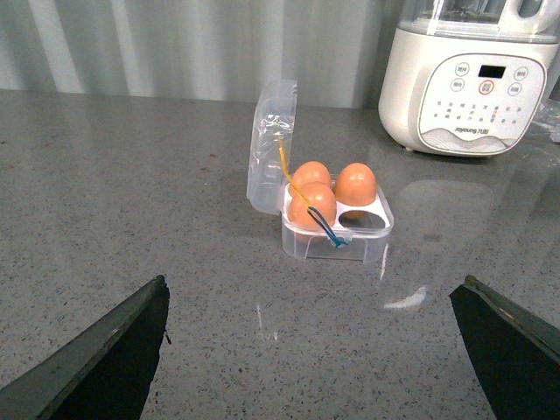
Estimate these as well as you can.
- how far in front of the tool tip is the egg at pixel (356, 184), along the approach
- 21.6 cm
- Tell me the sideways distance I'd have to cover to line up with the box at pixel (366, 234).
- 6.5 cm right
- If I'm looking through this camera, how far away is the box at pixel (366, 234)?
- 29.5 cm
- How far laterally do the gripper fingers have to travel to be aligned with the egg at pixel (356, 184)?
- 6.3 cm right
